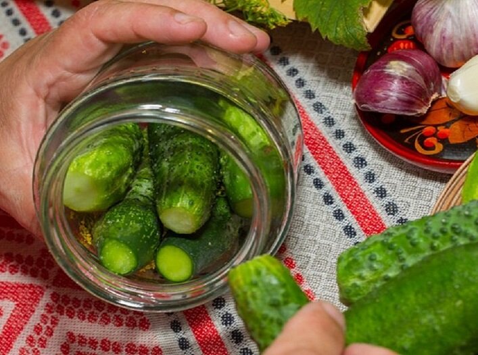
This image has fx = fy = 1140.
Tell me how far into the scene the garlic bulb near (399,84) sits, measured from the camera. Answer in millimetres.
536
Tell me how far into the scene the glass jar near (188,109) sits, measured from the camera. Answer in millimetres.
433
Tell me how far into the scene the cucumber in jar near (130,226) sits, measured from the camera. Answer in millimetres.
455
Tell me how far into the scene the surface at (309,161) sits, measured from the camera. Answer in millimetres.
561
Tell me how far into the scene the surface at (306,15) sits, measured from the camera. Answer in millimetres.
554
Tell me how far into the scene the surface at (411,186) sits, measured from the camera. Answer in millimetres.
546
